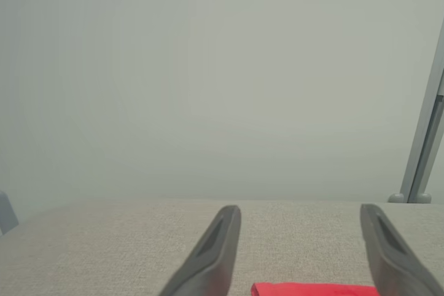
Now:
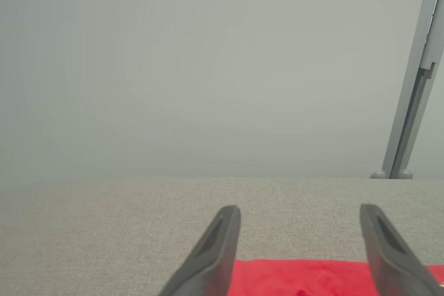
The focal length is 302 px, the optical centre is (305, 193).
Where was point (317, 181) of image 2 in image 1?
[339, 205]
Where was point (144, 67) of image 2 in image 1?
[176, 95]
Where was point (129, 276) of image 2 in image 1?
hidden
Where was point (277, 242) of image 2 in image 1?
[304, 266]
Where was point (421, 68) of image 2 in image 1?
[439, 95]
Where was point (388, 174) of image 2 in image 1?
[406, 197]
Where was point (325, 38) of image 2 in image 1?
[346, 68]
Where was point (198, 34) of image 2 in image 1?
[227, 65]
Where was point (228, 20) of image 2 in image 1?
[256, 52]
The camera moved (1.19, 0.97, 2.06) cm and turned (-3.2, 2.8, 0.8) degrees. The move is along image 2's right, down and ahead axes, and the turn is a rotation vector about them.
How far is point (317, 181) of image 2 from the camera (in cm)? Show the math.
Same point in image 1: (339, 205)
Lens distortion: small
Without the rotation = (339, 205) rotated by (3.2, -2.8, -0.8) degrees = (324, 188)
Shift in x = 324 - 317 = 7 px, too small to triangulate
Depth by eye ≈ 43.5 cm
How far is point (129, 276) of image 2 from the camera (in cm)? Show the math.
Same point in image 1: hidden, so can't triangulate
Depth by eye ≈ 24.8 cm
